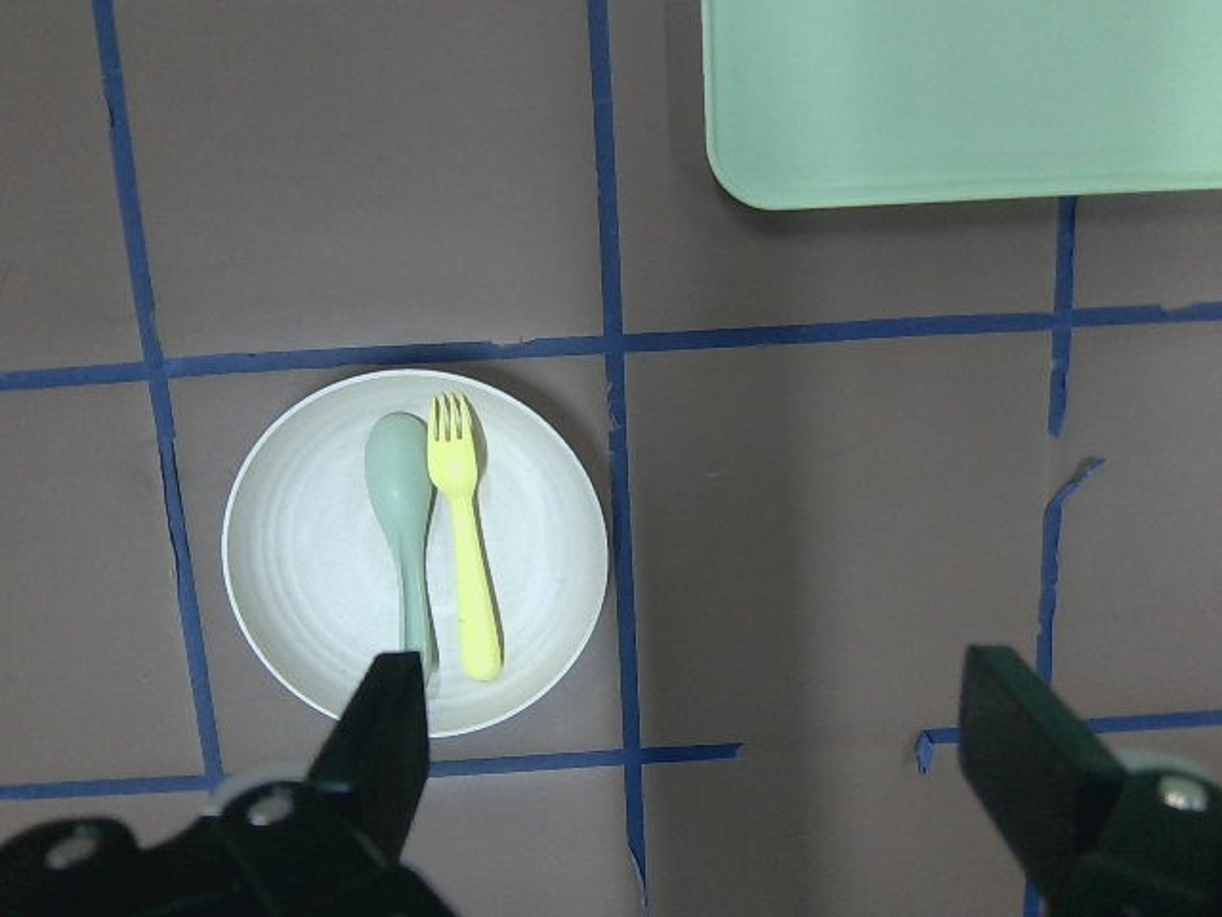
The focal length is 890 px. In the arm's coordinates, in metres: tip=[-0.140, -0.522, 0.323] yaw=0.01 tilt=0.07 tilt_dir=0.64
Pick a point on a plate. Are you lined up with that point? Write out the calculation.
Plate: at (312, 581)
Going straight down, the gripper lands at: (630, 428)
Error right in the picture ≈ -0.173 m
Error up in the picture ≈ -0.080 m
Picture right, in the arm's axes = (cos(yaw), sin(yaw)) = (cos(0.01), sin(0.01)) = (1.000, 0.010)
Picture up, in the arm's axes = (-sin(yaw), cos(yaw)) = (-0.010, 1.000)
Move = error right × picture right + error up × picture up = -0.173 × (1.000, 0.010) + (-0.080) × (-0.010, 1.000) = (-0.172, -0.082) m
Target = tip + move = (-0.140, -0.522) + (-0.172, -0.082) = (-0.312, -0.604) m
Length of the move = √((-0.172)² + (-0.082)²) = 0.191 m
Lined up (within 0.02 m)? 0.191 ≥ 0.02, so no
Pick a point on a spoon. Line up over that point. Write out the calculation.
Spoon: at (396, 447)
Going straight down, the gripper lands at: (630, 428)
Error right in the picture ≈ -0.121 m
Error up in the picture ≈ -0.007 m
Picture right, in the arm's axes = (cos(yaw), sin(yaw)) = (cos(0.01), sin(0.01)) = (1.000, 0.010)
Picture up, in the arm's axes = (-sin(yaw), cos(yaw)) = (-0.010, 1.000)
Move = error right × picture right + error up × picture up = -0.121 × (1.000, 0.010) + (-0.007) × (-0.010, 1.000) = (-0.121, -0.008) m
Target = tip + move = (-0.140, -0.522) + (-0.121, -0.008) = (-0.261, -0.530) m
Length of the move = √((-0.121)² + (-0.008)²) = 0.121 m
Lined up before the move (within 0.02 m)? 0.121 ≥ 0.02, so no
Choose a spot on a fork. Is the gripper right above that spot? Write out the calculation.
Fork: at (451, 434)
Going straight down, the gripper lands at: (630, 428)
Error right in the picture ≈ -0.092 m
Error up in the picture ≈ 0.001 m
Picture right, in the arm's axes = (cos(yaw), sin(yaw)) = (cos(0.01), sin(0.01)) = (1.000, 0.010)
Picture up, in the arm's axes = (-sin(yaw), cos(yaw)) = (-0.010, 1.000)
Move = error right × picture right + error up × picture up = -0.092 × (1.000, 0.010) + 0.001 × (-0.010, 1.000) = (-0.092, 0.000) m
Target = tip + move = (-0.140, -0.522) + (-0.092, 0.000) = (-0.232, -0.522) m
Length of the move = √((-0.092)² + 0.000²) = 0.092 m
Lined up (within 0.02 m)? 0.092 ≥ 0.02, so no
